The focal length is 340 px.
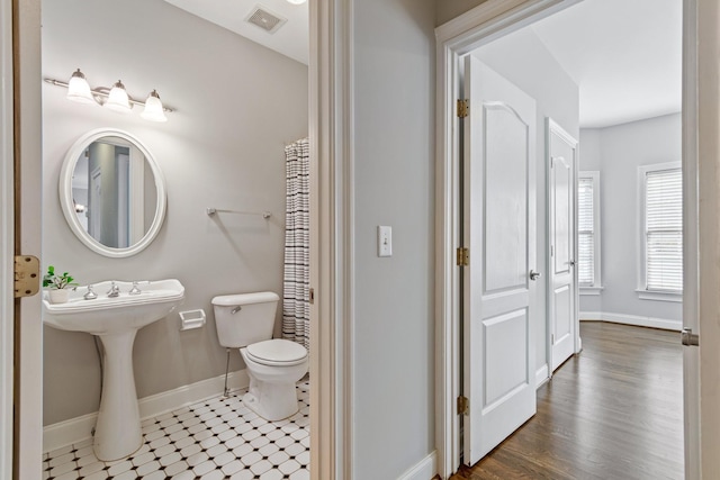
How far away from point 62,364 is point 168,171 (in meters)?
1.28

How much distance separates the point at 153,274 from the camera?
2.20 metres

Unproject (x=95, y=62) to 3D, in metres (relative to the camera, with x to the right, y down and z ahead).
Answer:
(-1.57, -1.05, 2.01)

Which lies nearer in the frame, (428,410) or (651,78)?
(428,410)

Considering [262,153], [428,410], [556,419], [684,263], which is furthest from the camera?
[262,153]

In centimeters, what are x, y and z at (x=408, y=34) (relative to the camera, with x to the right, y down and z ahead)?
(22, -92, 152)

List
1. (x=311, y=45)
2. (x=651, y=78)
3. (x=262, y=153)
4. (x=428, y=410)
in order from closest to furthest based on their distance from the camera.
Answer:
(x=311, y=45), (x=428, y=410), (x=262, y=153), (x=651, y=78)

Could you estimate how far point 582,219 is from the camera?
504 cm

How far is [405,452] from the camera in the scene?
58.7 inches

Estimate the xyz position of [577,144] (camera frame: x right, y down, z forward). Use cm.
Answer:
(224, -98, 348)

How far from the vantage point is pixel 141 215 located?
2.18 meters

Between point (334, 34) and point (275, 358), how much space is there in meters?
1.77

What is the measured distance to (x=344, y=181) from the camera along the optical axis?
4.12 ft

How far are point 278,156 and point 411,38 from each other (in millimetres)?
1596

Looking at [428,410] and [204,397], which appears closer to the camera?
[428,410]

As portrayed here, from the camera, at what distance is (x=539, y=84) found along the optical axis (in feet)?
9.07

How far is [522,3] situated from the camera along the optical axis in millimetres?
1352

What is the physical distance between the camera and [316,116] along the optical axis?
125 cm

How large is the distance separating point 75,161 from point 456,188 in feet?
7.01

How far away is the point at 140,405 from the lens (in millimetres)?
2119

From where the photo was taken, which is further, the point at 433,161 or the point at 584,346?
the point at 584,346

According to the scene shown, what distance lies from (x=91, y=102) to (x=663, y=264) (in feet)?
20.6

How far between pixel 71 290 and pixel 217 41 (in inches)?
76.1
